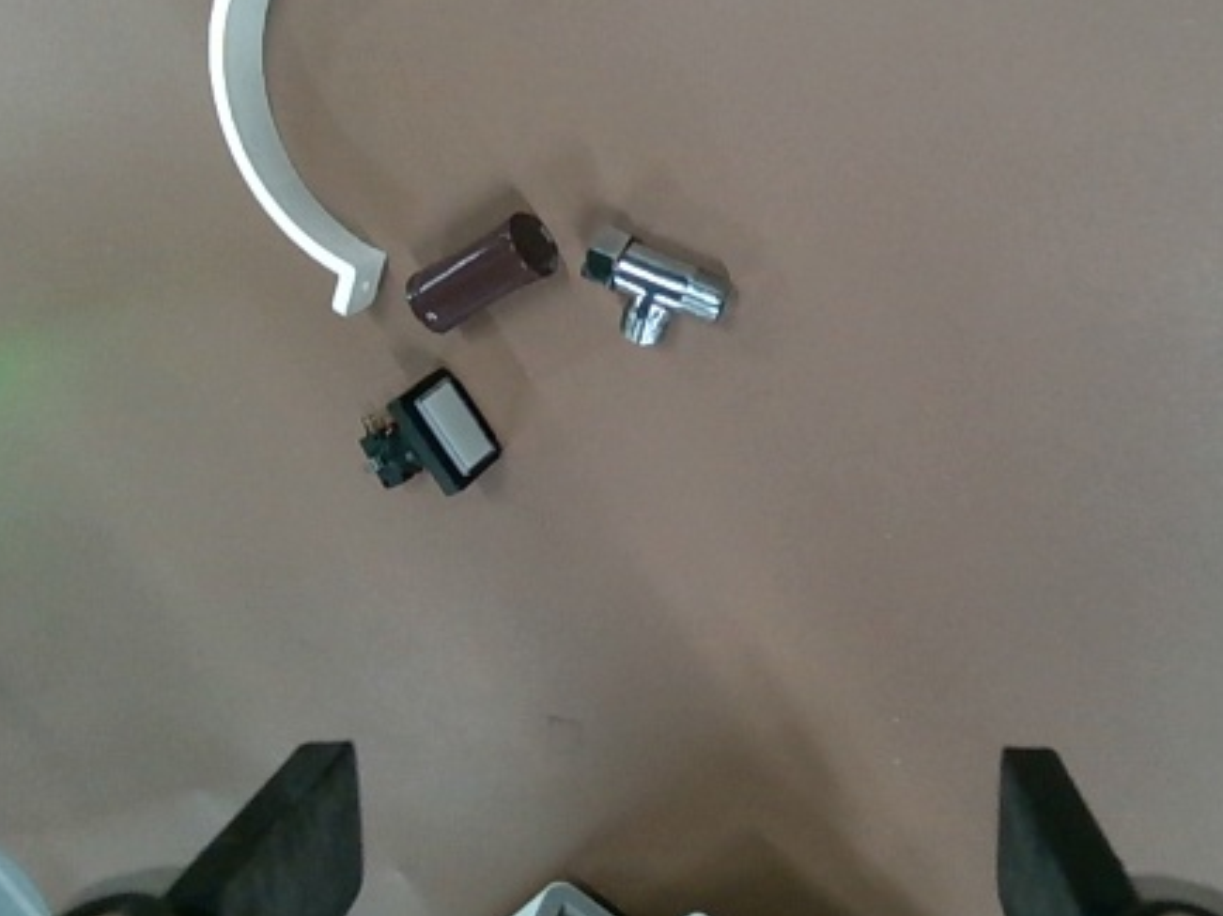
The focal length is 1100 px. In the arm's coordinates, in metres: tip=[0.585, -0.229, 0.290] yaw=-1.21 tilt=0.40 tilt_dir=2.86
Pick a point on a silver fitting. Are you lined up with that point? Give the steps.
Silver fitting: at (666, 286)
Spot straight below the gripper: (901, 260)
Offset right in the image ≈ -0.090 m
Offset up in the image ≈ -0.010 m
Image right, in the arm's axes = (cos(yaw), sin(yaw)) = (cos(-1.21), sin(-1.21)) = (0.353, -0.936)
Image up, in the arm's axes = (-sin(yaw), cos(yaw)) = (0.936, 0.353)
Move = offset right × image right + offset up × image up = -0.090 × (0.353, -0.936) + (-0.010) × (0.936, 0.353) = (-0.041, 0.081) m
Goal = tip + move = (0.585, -0.229) + (-0.041, 0.081) = (0.544, -0.148) m
Length of the move = √((-0.041)² + 0.081²) = 0.091 m
Lined up (within 0.02 m)? 0.091 ≥ 0.02, so no
